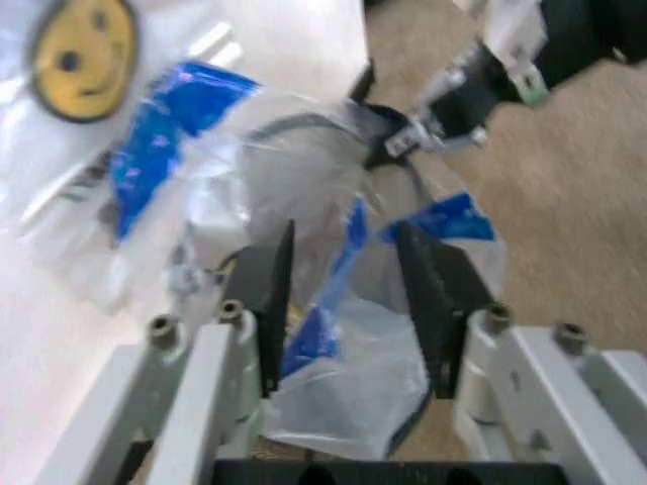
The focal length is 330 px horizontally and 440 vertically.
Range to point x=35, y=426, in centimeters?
about 42.7 centimeters

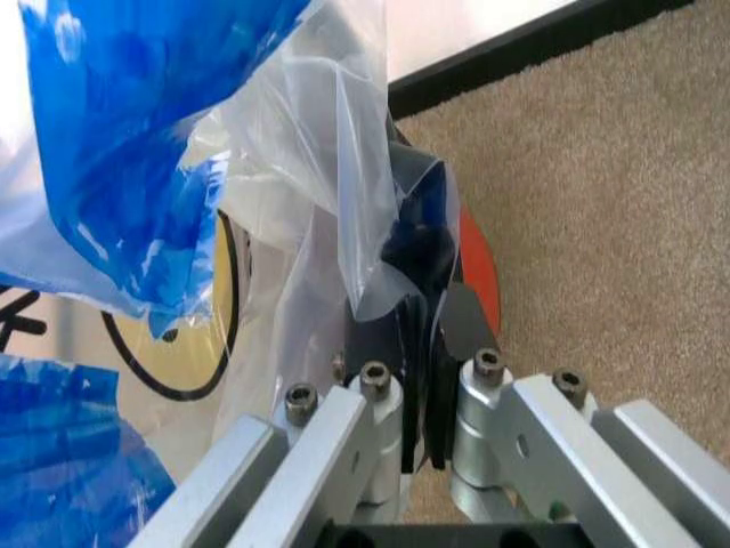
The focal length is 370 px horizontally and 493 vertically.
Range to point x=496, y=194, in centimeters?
about 43.1 centimeters

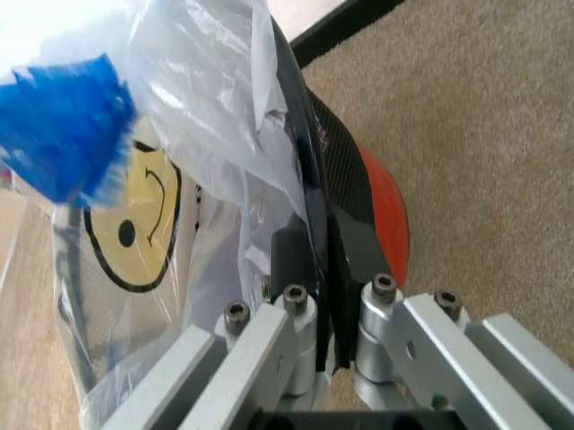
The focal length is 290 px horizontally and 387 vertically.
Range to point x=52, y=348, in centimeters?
about 98.6 centimeters

